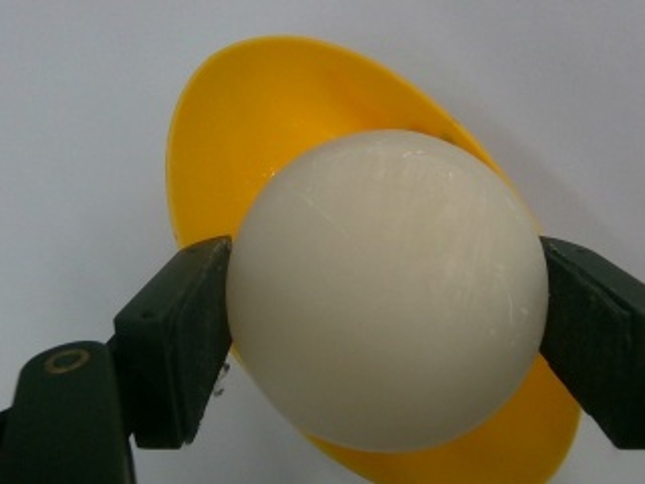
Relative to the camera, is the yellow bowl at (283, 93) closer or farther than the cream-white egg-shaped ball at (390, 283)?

Farther.

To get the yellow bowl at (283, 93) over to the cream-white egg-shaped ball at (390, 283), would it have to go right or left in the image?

Right.

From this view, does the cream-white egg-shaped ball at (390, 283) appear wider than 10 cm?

No.

